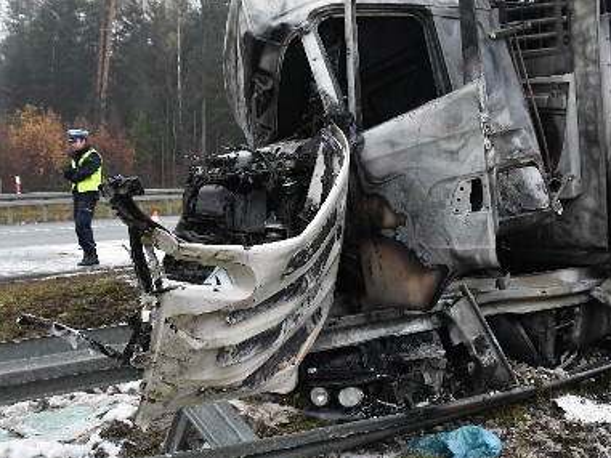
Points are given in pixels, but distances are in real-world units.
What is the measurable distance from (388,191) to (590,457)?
149 cm

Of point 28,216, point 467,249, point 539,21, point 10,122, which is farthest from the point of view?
point 10,122

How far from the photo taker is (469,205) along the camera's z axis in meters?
3.36

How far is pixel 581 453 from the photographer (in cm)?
308

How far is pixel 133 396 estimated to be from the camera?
12.2 feet

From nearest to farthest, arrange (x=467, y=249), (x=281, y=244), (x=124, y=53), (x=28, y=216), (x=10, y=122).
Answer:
1. (x=281, y=244)
2. (x=467, y=249)
3. (x=28, y=216)
4. (x=10, y=122)
5. (x=124, y=53)

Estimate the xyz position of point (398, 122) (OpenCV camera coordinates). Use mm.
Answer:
(450, -514, 3402)

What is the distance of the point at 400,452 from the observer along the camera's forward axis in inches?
123

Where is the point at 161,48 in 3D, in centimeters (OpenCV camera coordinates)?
(-585, -733, 2904)

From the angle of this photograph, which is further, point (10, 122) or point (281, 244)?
point (10, 122)

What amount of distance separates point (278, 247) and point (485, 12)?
2.11 metres

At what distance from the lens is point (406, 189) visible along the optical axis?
3377 millimetres

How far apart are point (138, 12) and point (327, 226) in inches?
1118

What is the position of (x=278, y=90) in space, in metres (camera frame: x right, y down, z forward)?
(-0.17, -0.89, 4.57)

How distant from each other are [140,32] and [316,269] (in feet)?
93.8

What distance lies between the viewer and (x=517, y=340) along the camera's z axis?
404 centimetres

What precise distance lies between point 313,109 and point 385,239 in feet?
4.38

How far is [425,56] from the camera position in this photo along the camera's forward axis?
4.00m

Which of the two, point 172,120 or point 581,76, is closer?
point 581,76

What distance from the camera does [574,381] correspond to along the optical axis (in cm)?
391

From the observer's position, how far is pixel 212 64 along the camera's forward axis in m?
28.0

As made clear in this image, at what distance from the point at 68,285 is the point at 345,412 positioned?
419 cm

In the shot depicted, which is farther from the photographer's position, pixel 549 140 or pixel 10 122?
pixel 10 122
